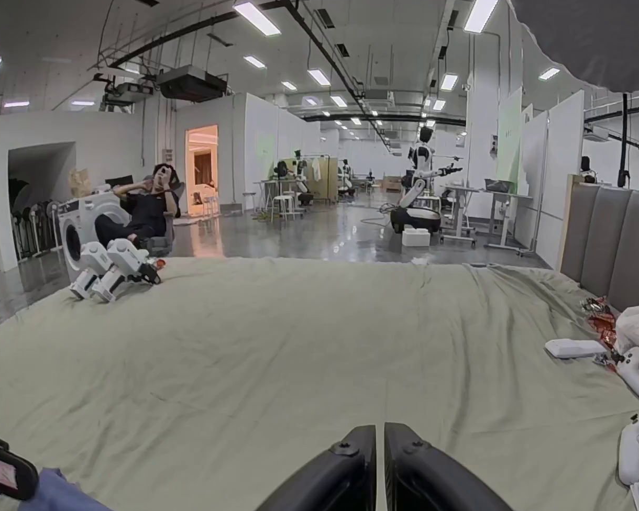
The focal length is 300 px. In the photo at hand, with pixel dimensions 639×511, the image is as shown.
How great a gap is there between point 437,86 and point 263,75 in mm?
4286

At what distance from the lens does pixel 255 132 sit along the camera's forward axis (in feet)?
22.191

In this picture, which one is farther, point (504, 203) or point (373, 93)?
point (373, 93)

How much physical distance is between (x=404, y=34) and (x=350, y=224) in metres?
4.695

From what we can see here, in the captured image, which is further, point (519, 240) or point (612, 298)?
point (519, 240)

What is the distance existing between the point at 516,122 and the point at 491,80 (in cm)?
248.2

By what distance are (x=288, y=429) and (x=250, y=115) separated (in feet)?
24.130

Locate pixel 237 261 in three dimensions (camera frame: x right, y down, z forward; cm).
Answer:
(-32.2, 1.7, 114.5)

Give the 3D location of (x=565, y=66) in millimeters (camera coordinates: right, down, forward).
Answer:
(869, -797, 733)

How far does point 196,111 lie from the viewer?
6.842 metres

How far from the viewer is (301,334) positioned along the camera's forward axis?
58.1 cm

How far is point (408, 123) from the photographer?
641.7 centimetres

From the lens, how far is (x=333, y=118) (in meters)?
6.853

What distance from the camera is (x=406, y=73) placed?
6400mm

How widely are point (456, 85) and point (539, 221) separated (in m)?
4.808

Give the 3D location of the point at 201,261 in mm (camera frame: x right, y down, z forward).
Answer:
(-489, 13, 1187)

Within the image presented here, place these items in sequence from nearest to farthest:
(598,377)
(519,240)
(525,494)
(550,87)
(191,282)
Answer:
(525,494)
(598,377)
(191,282)
(519,240)
(550,87)

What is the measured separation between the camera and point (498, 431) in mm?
282

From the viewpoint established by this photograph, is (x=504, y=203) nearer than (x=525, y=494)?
No

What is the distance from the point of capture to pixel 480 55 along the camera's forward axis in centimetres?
457.9

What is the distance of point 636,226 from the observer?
0.455m

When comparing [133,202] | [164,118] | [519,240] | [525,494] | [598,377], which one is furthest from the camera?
[164,118]

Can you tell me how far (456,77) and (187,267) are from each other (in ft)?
22.646
